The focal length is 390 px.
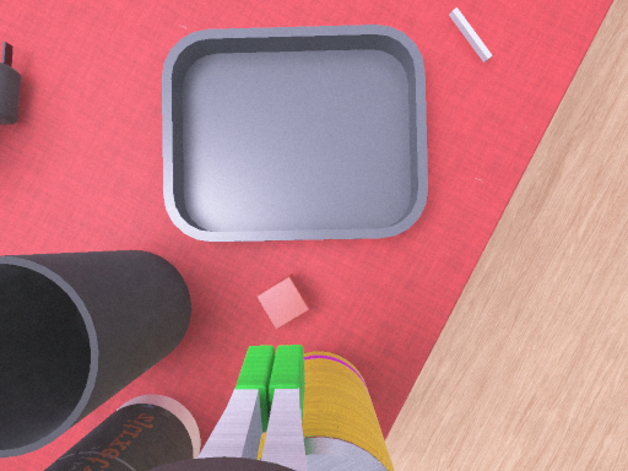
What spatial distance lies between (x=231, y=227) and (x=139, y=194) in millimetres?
67

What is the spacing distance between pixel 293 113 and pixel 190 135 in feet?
0.232

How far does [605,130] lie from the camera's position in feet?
3.169

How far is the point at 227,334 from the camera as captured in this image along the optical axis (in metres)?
0.263

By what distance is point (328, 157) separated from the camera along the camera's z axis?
0.261 m

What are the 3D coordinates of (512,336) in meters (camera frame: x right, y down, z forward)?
(0.487, 0.249, 0.961)

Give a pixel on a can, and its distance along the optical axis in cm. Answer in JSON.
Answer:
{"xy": [339, 418], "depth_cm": 16.2}

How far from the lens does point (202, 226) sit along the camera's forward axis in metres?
0.262

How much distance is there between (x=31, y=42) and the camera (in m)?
0.268

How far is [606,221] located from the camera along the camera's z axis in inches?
37.89

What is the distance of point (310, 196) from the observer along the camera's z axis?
0.856 ft

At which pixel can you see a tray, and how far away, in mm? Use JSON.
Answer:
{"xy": [294, 133], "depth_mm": 262}

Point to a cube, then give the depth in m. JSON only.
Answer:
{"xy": [283, 301], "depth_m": 0.239}

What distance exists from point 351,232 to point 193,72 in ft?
0.497

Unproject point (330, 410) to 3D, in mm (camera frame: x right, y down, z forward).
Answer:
(7, 75, 168)

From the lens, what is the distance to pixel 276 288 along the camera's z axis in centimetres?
24.0

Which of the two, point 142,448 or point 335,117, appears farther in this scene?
point 335,117

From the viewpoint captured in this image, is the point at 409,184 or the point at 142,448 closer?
the point at 142,448

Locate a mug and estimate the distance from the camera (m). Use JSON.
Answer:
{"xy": [54, 337], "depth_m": 0.236}

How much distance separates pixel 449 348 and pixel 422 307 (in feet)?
2.566

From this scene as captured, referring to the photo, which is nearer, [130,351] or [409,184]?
[130,351]
